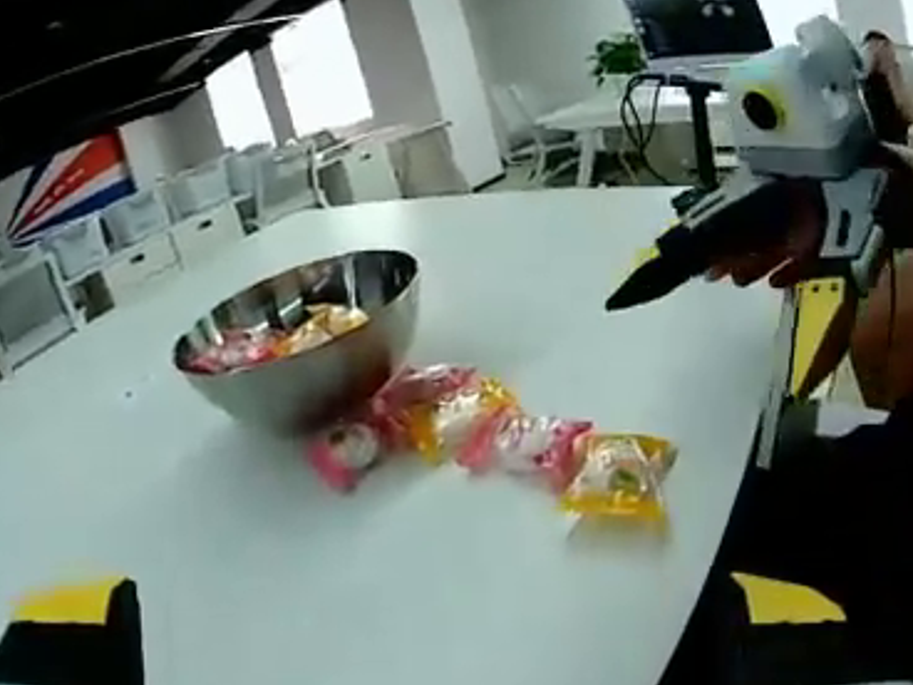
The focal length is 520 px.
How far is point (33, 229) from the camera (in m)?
6.019
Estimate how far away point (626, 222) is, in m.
0.628
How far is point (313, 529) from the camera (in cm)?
29.1
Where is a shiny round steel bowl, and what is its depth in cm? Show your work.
Position in the image: (289, 395)
Opposite edges: (205, 396), (416, 291)
Span in the image = √((416 − 205)² + (396 − 291)²) = 236 px
Physical span ≈ 15.7 cm
Depth = focal length × physical span ÷ span in the image = 520 × 15.7 ÷ 236 = 34.6 cm
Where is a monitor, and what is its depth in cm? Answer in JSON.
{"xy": [690, 3], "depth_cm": 74.7}
